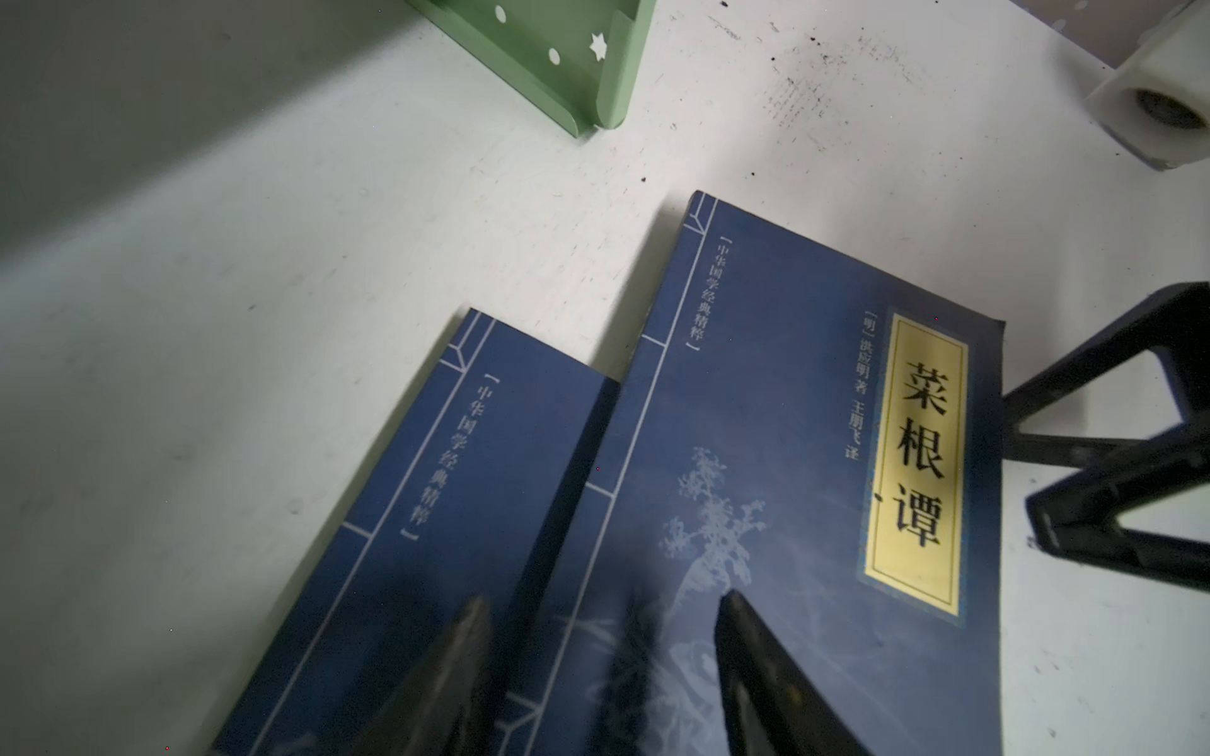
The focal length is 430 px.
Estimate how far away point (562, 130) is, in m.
0.188
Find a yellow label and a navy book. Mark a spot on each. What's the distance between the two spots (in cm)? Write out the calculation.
Yellow label: pixel (914, 537), depth ≈ 13.5 cm
Navy book: pixel (796, 476), depth ≈ 13.5 cm
Gap in the image plane ≈ 4.1 cm
Depth gap = 13.5 - 13.5 = 0.0 cm
Straight-line distance = sqrt(gap in the image plane^2 + depth gap^2) = sqrt(4.1^2 + 0.0^2) = 4.1 cm
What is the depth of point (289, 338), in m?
0.135
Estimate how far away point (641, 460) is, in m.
0.127
